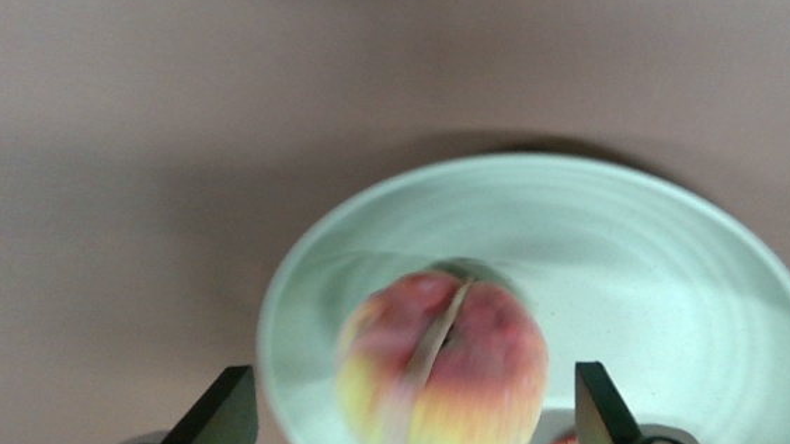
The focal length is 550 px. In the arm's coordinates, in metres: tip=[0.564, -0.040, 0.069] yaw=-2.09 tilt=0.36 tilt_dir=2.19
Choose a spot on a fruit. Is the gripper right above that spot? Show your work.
Fruit: at (441, 354)
Spot straight below the gripper: (434, 309)
Gap right in the image ~ 0.004 m
Gap up in the image ~ -0.007 m
Image right, in the arm's axes = (cos(yaw), sin(yaw)) = (cos(-2.09), sin(-2.09)) = (-0.496, -0.868)
Image up, in the arm's axes = (-sin(yaw), cos(yaw)) = (0.868, -0.496)
Move = gap right * image right + gap up * image up = 0.004 * (-0.496, -0.868) + (-0.007) * (0.868, -0.496) = (-0.008, 0.000) m
Goal = tip + move = (0.564, -0.040) + (-0.008, 0.000) = (0.556, -0.040) m
Length of the move = sqrt((-0.008)**2 + 0.000**2) = 0.008 m
Lined up (within 0.02 m)? 0.008 < 0.02, so yes
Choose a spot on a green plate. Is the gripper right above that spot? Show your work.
Green plate: at (637, 277)
Spot straight below the gripper: (434, 309)
Gap right in the image ~ 0.076 m
Gap up in the image ~ -0.004 m
Image right, in the arm's axes = (cos(yaw), sin(yaw)) = (cos(-2.09), sin(-2.09)) = (-0.496, -0.868)
Image up, in the arm's axes = (-sin(yaw), cos(yaw)) = (0.868, -0.496)
Move = gap right * image right + gap up * image up = 0.076 * (-0.496, -0.868) + (-0.004) * (0.868, -0.496) = (-0.041, -0.064) m
Goal = tip + move = (0.564, -0.040) + (-0.041, -0.064) = (0.523, -0.104) m
Length of the move = sqrt((-0.041)**2 + (-0.064)**2) = 0.076 m
Lined up (within 0.02 m)? 0.076 >= 0.02, so no
